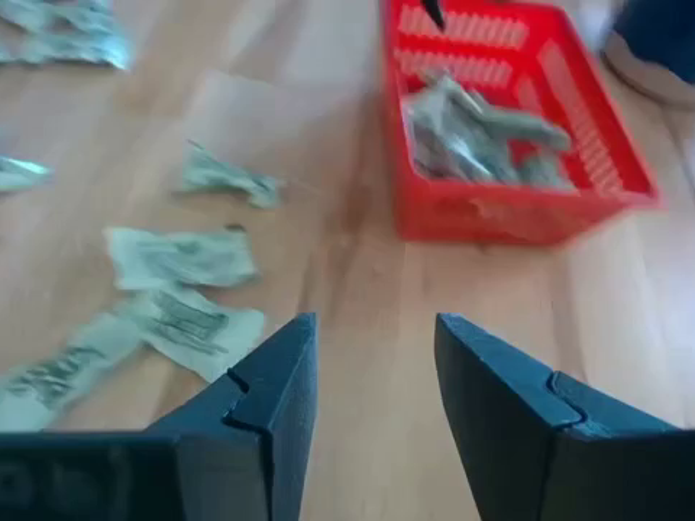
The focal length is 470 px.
**Question:** Vector, fingertips to the dark blue mug, camera axes x right, y down, z forward, millimetres.
**Answer:** 217, -155, 195

